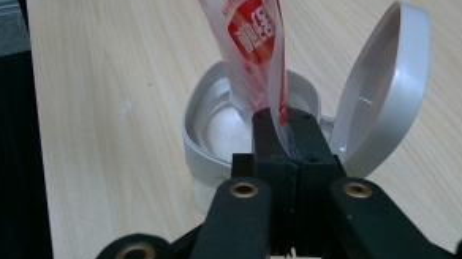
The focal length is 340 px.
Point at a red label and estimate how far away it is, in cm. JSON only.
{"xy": [250, 26], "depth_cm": 12.3}
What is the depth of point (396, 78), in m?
0.113
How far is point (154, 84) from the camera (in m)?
0.330
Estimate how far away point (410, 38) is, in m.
0.122
